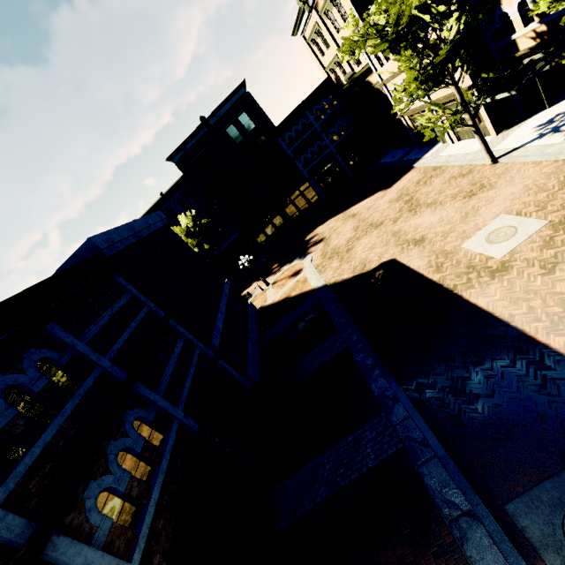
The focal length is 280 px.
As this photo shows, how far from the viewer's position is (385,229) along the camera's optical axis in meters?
18.2

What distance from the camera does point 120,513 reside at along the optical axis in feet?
20.2

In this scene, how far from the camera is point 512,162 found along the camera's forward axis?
555 inches

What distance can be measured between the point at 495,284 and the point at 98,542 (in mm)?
12671

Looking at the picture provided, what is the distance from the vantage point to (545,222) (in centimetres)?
1016

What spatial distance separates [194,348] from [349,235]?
14.4 metres

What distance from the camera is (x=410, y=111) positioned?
21531 millimetres

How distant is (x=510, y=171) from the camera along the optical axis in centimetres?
1367

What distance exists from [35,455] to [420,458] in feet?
28.5

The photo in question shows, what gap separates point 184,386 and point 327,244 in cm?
1668

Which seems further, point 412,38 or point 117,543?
point 412,38

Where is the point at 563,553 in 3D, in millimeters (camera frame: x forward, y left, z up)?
(4914, -4891, -4722)

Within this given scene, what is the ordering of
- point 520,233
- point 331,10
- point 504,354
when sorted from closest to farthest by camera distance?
1. point 504,354
2. point 520,233
3. point 331,10

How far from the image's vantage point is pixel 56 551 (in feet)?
15.7

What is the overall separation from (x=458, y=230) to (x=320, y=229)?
51.2 ft

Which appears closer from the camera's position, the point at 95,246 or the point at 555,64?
the point at 95,246

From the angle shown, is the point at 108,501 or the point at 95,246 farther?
the point at 95,246

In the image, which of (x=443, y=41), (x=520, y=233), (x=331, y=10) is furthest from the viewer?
(x=331, y=10)

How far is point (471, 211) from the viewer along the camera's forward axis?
13.5 meters

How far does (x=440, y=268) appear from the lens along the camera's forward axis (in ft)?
39.8

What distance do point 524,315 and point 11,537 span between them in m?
12.4

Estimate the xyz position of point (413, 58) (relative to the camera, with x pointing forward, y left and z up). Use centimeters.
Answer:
(1415, -657, 1121)

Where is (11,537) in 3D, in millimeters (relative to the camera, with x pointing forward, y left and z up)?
(4488, 4299, -4046)
